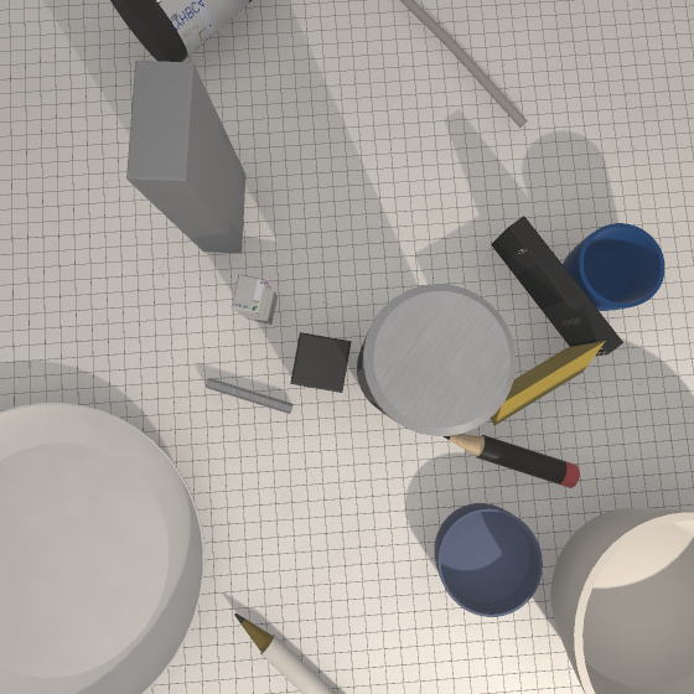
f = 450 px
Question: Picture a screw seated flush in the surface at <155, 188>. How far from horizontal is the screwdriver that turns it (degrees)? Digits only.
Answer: 0

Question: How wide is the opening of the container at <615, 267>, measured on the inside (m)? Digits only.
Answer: 0.05

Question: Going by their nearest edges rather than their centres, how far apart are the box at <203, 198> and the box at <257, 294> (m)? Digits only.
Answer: 0.03

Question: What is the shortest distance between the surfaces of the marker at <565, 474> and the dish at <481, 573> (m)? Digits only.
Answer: 0.03

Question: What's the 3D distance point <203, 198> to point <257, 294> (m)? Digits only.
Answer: 0.06

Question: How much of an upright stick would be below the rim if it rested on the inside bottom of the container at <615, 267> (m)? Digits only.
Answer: 0.03

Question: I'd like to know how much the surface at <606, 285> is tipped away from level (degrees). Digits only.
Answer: 0

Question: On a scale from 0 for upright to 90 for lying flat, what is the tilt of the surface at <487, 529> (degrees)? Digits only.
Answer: 90

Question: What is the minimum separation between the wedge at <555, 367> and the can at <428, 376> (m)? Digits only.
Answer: 0.02

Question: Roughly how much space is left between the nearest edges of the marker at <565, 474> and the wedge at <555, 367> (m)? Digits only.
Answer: 0.01

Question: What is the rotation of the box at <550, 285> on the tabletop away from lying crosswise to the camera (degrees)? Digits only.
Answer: 54

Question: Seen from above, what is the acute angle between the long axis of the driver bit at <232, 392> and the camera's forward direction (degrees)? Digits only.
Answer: 76

